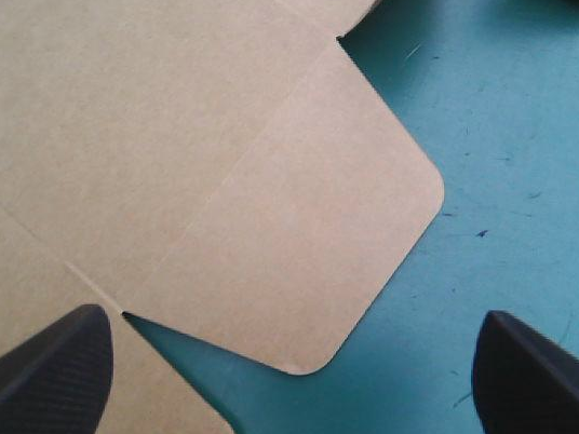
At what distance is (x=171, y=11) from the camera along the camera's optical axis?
0.316 metres

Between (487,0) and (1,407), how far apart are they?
0.308m

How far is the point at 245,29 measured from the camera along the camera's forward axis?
30.9 centimetres

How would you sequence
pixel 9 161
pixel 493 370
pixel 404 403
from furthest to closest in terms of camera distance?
pixel 9 161 > pixel 404 403 > pixel 493 370

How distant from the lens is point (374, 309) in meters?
0.268

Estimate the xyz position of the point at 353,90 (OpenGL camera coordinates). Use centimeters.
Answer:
(3.6, 7.0, -29.4)

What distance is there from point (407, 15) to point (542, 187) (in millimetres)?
121

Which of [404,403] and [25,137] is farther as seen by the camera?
[25,137]

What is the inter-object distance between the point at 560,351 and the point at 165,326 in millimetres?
209

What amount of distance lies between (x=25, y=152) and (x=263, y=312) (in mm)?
163

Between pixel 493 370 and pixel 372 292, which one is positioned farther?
pixel 372 292

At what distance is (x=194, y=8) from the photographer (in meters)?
0.315

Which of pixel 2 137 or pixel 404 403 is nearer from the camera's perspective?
pixel 404 403

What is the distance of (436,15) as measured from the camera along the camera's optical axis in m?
0.301

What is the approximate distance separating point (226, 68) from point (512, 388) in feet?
0.802

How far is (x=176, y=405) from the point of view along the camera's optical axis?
265 mm

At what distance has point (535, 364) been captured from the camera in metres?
0.097

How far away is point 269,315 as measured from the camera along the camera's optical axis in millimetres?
270

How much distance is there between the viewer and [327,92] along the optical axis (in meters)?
0.295

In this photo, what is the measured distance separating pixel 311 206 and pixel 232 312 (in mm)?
68

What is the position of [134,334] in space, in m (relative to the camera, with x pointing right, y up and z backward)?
(-0.079, -0.060, -0.274)

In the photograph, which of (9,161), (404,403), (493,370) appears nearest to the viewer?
(493,370)

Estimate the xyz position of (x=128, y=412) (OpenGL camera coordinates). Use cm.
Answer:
(-7.9, -9.6, -26.6)
